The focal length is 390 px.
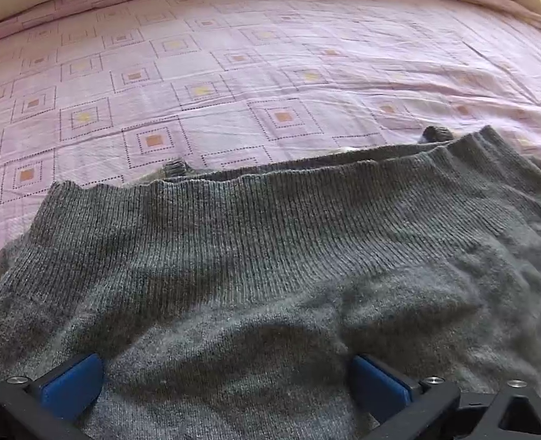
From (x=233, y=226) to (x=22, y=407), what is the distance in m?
0.124

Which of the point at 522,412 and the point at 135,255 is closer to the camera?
the point at 522,412

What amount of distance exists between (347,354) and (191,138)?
15.4 cm

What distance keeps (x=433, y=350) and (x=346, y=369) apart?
0.041 meters

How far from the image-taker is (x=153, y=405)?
0.388ft

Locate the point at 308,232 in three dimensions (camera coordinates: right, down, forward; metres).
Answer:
(0.018, 0.006, 0.183)

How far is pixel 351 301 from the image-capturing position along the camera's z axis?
0.490ft

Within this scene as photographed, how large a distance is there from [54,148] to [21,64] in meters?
0.163

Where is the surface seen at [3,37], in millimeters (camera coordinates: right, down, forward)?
(-306, -233, 342)

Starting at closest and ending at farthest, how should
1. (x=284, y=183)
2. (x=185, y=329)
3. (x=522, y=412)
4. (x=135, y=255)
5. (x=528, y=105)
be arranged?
1. (x=522, y=412)
2. (x=185, y=329)
3. (x=135, y=255)
4. (x=284, y=183)
5. (x=528, y=105)

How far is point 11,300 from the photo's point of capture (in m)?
0.130

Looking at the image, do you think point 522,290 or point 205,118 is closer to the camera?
point 522,290

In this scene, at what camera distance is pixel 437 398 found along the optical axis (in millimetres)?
83

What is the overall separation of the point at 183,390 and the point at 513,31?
72.3 cm

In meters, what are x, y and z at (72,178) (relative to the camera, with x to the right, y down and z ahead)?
(-0.113, -0.026, 0.201)

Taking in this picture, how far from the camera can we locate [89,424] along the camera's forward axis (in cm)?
11.3

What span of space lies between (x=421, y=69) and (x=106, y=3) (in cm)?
35.6

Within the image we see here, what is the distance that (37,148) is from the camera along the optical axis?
21.6 cm

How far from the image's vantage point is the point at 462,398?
0.085 m

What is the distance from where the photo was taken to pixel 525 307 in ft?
0.520

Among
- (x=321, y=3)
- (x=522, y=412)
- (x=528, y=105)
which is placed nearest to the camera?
(x=522, y=412)

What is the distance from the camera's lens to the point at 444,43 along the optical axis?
1.258 feet

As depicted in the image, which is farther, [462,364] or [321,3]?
[321,3]
